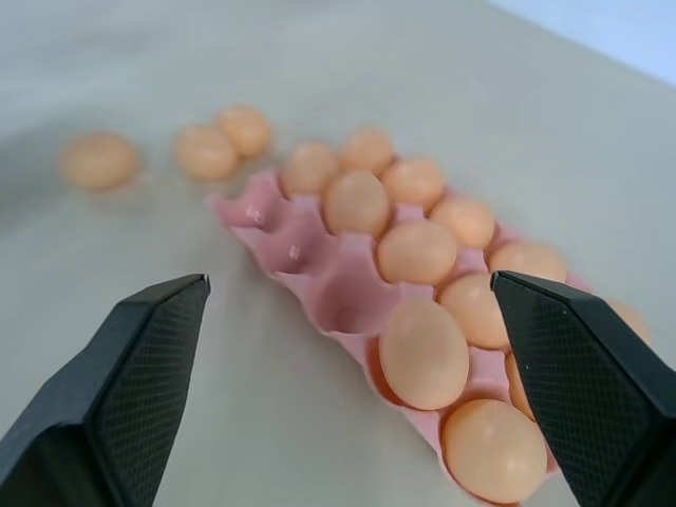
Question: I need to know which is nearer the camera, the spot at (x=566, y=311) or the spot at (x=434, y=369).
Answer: spot at (x=566, y=311)

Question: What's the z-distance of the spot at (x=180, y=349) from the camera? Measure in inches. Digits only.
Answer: 3.3

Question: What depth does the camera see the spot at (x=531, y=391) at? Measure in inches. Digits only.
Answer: 3.4

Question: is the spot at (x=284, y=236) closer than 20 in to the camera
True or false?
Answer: True.

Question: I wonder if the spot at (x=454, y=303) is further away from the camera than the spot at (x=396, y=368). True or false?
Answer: True.

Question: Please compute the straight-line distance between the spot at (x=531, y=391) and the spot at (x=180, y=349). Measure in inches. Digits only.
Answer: 2.9

